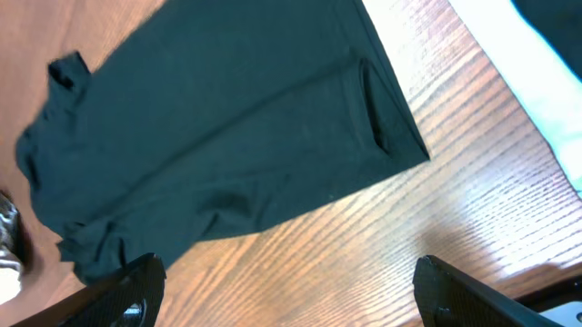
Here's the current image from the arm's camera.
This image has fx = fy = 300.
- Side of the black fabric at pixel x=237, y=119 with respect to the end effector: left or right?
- left
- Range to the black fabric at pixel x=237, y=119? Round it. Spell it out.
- thirty-four centimetres
